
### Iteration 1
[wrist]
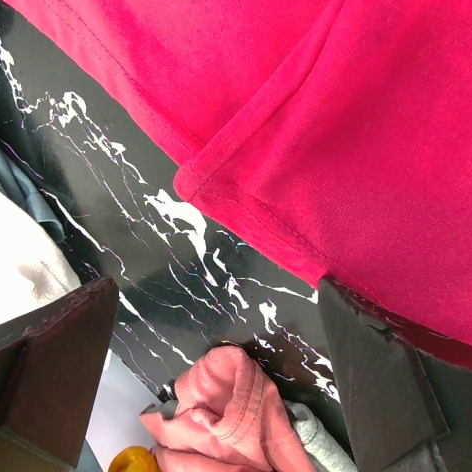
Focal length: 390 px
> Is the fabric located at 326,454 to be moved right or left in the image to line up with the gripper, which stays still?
left

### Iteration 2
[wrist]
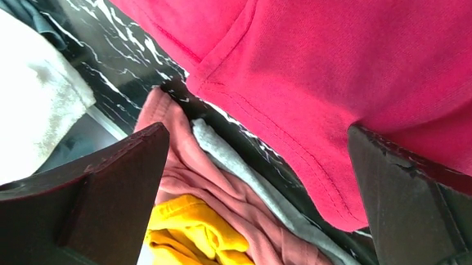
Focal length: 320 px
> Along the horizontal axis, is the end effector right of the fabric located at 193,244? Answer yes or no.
yes
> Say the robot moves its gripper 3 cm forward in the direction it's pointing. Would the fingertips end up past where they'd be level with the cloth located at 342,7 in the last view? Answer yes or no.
yes
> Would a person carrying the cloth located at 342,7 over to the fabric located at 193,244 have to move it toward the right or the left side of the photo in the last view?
left
